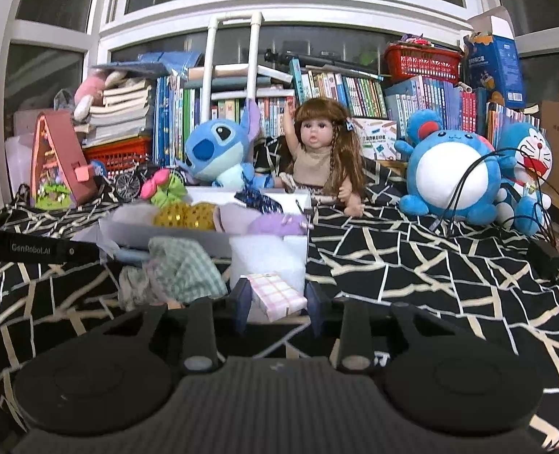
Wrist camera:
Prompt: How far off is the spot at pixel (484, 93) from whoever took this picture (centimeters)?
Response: 51.2 cm.

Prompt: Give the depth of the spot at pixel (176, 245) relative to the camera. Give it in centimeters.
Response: 21.7 cm.

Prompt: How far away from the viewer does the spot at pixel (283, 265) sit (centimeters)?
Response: 21.0 cm.

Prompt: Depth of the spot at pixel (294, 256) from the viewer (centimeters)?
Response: 21.9 cm.

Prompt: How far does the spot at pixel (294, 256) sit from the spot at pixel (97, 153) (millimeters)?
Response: 660 mm.

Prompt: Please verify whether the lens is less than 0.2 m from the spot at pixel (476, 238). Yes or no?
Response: No.

